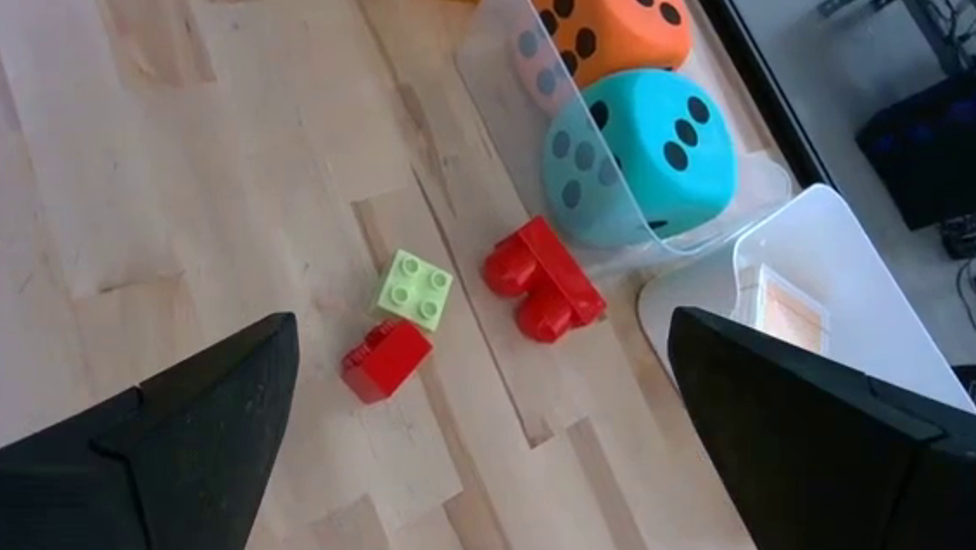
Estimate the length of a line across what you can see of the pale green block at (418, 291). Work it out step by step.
Actual size ≈ 3.3 cm
Endpoints: (384, 275), (444, 304)
Size in the image = √((444 - 384)² + (304 - 275)²) = 67 px
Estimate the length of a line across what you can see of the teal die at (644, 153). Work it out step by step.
Actual size ≈ 10.6 cm
Endpoints: (541, 176), (727, 136)
Size in the image = √((727 - 541)² + (176 - 136)²) = 190 px
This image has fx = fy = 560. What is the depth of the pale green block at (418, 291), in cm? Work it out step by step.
Distance = focal length × actual size / size in the image = 560 × 3.3 / 67 = 27.6 cm
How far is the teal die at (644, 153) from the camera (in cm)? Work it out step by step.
Distance = focal length × actual size / size in the image = 560 × 10.6 / 190 = 31.2 cm
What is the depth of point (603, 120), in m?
0.307
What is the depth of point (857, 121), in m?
2.265
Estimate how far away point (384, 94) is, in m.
0.332
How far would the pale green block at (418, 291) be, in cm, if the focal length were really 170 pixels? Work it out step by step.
Distance = focal length × actual size / size in the image = 170 × 3.3 / 67 = 8.4 cm
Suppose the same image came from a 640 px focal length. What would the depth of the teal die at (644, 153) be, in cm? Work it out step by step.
Distance = focal length × actual size / size in the image = 640 × 10.6 / 190 = 35.7 cm
